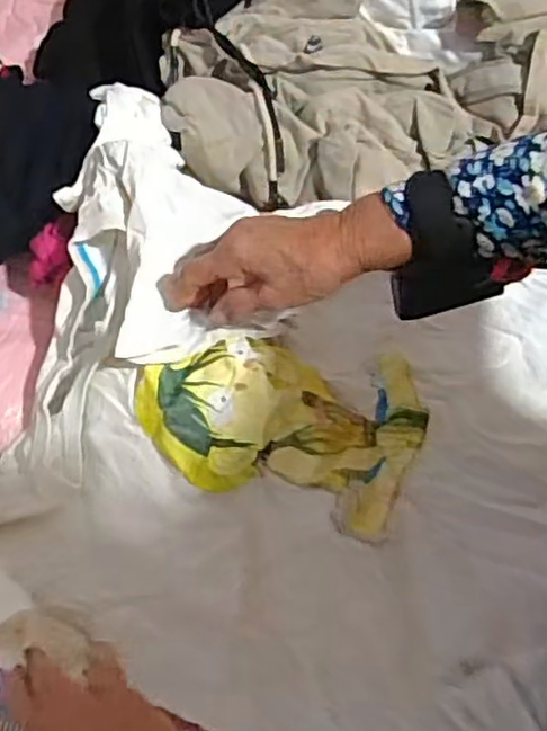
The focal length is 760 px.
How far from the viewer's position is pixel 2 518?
576 mm

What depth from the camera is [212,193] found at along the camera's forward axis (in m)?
0.615

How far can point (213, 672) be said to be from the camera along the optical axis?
1.762 ft

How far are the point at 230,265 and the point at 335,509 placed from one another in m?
0.187

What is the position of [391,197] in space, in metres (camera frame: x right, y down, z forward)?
(0.074, -0.106, 0.478)

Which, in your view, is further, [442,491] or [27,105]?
[27,105]

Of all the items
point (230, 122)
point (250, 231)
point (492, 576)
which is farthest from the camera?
point (230, 122)

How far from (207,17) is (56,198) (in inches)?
8.57

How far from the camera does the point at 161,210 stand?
1.872 ft

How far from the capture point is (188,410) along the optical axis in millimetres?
555

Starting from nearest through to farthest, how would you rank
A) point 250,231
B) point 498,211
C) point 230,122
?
point 498,211 → point 250,231 → point 230,122

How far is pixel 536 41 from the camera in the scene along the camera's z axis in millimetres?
659

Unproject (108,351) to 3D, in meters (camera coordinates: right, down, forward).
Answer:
(-0.121, -0.011, 0.554)

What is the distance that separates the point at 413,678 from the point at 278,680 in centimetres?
8.7

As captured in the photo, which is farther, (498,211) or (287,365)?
(287,365)

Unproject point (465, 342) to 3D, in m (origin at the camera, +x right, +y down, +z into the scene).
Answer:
(0.156, -0.021, 0.647)

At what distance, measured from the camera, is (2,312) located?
679 millimetres

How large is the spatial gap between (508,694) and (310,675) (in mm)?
125

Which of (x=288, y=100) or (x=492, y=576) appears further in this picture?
(x=288, y=100)

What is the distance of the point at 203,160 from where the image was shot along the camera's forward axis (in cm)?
64.1

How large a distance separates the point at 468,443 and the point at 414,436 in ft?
0.133

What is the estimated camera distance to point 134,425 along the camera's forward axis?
1.872ft

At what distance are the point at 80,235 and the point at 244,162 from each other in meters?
0.164
